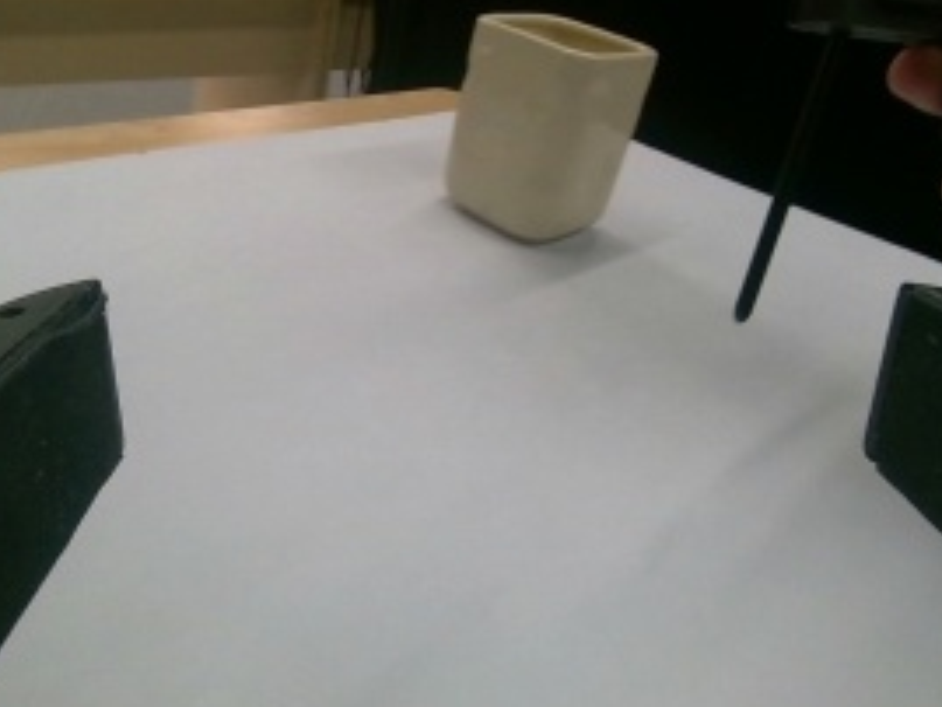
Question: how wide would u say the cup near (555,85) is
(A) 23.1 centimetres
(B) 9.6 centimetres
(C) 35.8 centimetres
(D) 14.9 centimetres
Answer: (B)

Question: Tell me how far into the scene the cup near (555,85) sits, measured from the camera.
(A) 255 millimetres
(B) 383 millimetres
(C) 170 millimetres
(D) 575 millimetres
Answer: (B)

